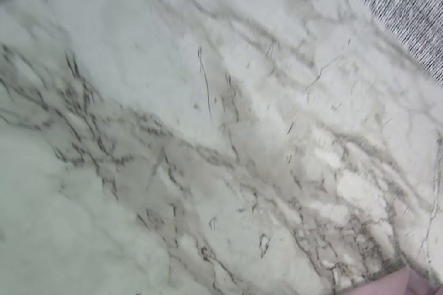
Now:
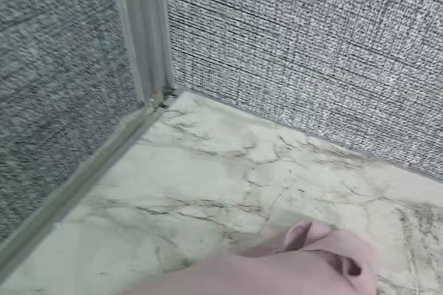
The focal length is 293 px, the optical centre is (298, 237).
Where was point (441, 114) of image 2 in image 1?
out of view
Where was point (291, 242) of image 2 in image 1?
moved
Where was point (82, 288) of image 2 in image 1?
[109, 50]
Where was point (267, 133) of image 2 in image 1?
out of view
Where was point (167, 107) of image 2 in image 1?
out of view
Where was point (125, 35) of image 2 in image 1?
out of view
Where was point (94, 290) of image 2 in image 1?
[124, 59]
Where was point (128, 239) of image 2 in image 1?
[168, 22]
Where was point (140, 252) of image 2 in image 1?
[179, 43]
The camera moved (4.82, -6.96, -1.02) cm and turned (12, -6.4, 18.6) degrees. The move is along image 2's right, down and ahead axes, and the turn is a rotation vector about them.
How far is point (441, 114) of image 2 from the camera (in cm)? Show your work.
Match in image 1: out of view, so can't triangulate
Depth ≈ 41.0 cm
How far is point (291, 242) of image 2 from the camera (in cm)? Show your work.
Match in image 1: it moved, so can't triangulate
Depth ≈ 25.7 cm
